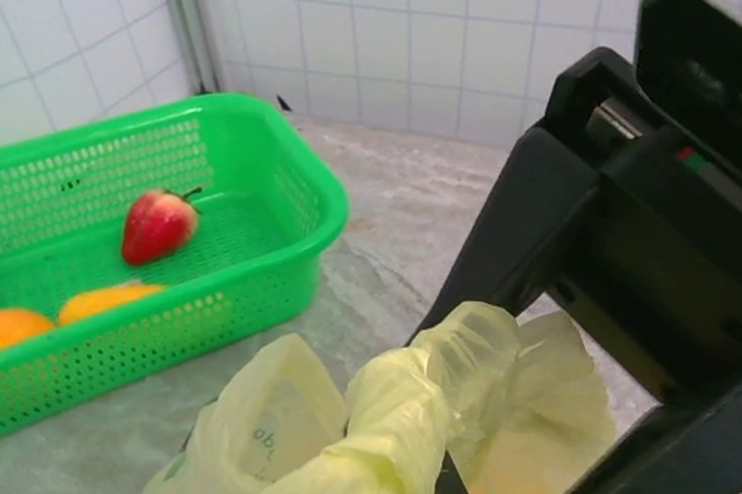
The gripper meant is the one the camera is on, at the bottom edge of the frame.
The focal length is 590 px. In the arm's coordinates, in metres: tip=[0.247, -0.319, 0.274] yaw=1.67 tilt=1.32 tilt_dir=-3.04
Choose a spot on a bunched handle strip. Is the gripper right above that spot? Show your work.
Bunched handle strip: pixel (403, 420)
Going straight down, the gripper lands at: (409, 474)
Error right in the picture ≈ 0.000 m
Error up in the picture ≈ 0.005 m
Picture right, in the arm's axes = (cos(yaw), sin(yaw)) = (cos(1.67), sin(1.67)) = (-0.099, 0.995)
Picture up, in the arm's axes = (-sin(yaw), cos(yaw)) = (-0.995, -0.099)
Move = error right × picture right + error up × picture up = 0.000 × (-0.099, 0.995) + 0.005 × (-0.995, -0.099) = (-0.005, 0.000) m
Target = tip + move = (0.247, -0.319) + (-0.005, 0.000) = (0.242, -0.319) m
Distance to move = √((-0.005)² + 0.000²) = 0.005 m
Lined up (within 0.02 m)? 0.005 < 0.02, so yes
